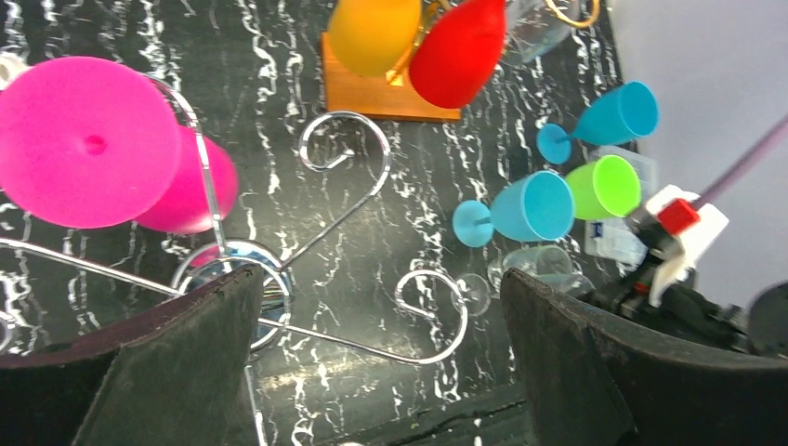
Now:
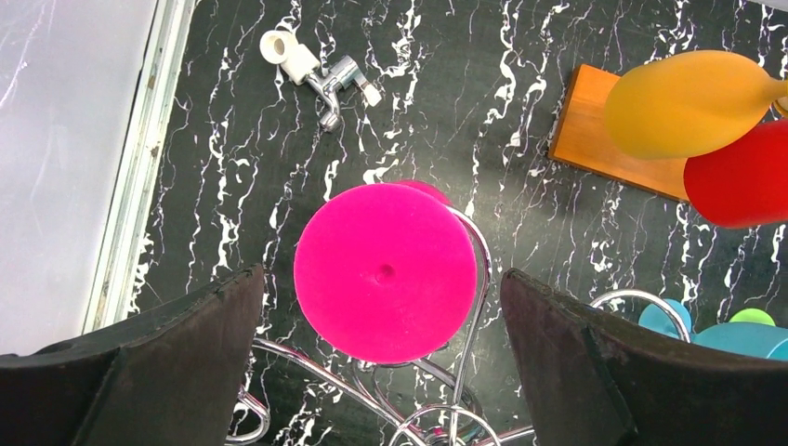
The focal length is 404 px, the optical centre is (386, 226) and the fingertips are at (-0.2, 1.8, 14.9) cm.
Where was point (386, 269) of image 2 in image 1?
[97, 141]
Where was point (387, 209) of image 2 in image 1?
[87, 81]
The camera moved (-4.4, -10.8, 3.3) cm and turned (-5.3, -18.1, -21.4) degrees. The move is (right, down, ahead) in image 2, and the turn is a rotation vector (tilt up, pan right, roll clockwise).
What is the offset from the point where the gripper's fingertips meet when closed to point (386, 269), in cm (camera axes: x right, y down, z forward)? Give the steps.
Same point in image 1: (97, 141)
Lens distortion: small
Corrected for the turn = (97, 141) rotated by (5.3, 18.1, 21.4) degrees = (300, 48)
Parallax in y = 48 − 269 = -221 px
Pixels from centre = 48 − 226 = -178 px
Depth = (focal length × move down − pixels from centre × move ahead) / parallax = (404 × (-10.8) − (-178) × 3.3) / (-221) = (-4363.2 − (-587.4)) / (-221) = -3775.8 / (-221) = 17.1 cm
Right of the camera = (x − centre x) × depth / focal length = (386 − 386) × 17.1 / 404 = 0.0 cm
Down from the camera = (y − centre y) × depth / focal length = (269 − 226) × 17.1 / 404 = 1.8 cm
From the fingertips = (right, down, depth) − fingertips = (0.0, 1.8, 17.1) − (-0.2, 1.8, 14.9) = (0.2, 0.0, 2.2) cm
Is that point where the fingertips would close? maybe
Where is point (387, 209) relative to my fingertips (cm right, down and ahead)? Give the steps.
Same point in image 1: (87, 81)
Lens distortion: small
Corrected for the turn = (87, 81) rotated by (5.3, 18.1, 21.4) degrees = (309, -8)
Parallax in y = -8 − 209 = -217 px
Pixels from centre = -8 − 226 = -234 px
Depth = (focal length × move down − pixels from centre × move ahead) / parallax = (404 × (-10.8) − (-234) × 3.3) / (-217) = (-4363.2 − (-772.2)) / (-217) = -3591 / (-217) = 16.5 cm
Right of the camera = (x − centre x) × depth / focal length = (387 − 386) × 16.5 / 404 = 0.0 cm
Down from the camera = (y − centre y) × depth / focal length = (209 − 226) × 16.5 / 404 = -0.7 cm
From the fingertips = (right, down, depth) − fingertips = (0.0, -0.7, 16.5) − (-0.2, 1.8, 14.9) = (0.2, -2.5, 1.6) cm
Is that point where the fingertips would close? no
